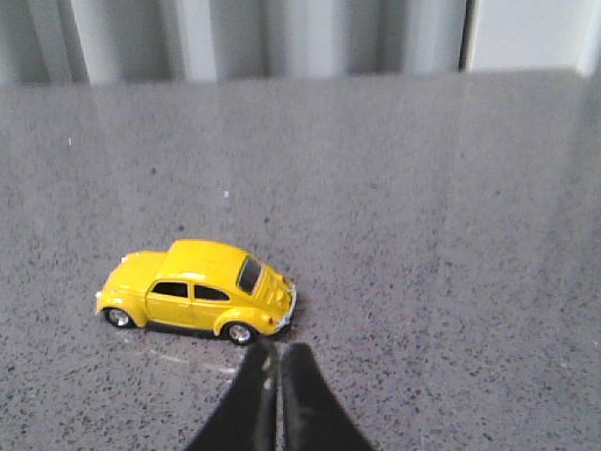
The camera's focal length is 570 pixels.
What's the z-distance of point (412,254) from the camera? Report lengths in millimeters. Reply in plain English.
It's 364 mm away.

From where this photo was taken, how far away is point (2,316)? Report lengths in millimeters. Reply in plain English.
Approximately 325 mm.

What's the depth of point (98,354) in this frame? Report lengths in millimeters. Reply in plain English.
Depth: 300 mm.

